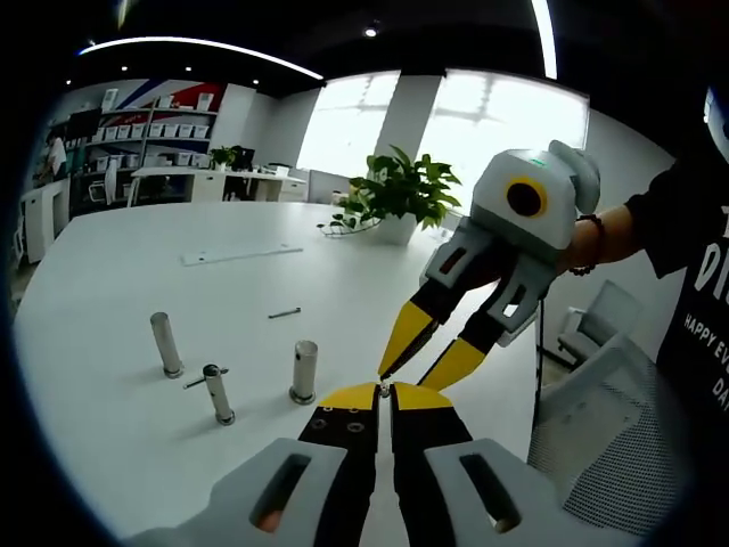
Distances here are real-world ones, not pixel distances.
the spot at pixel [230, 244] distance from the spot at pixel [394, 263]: 17.2 inches
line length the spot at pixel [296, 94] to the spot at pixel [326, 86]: 38.1 inches
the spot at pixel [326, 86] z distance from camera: 134.3 inches
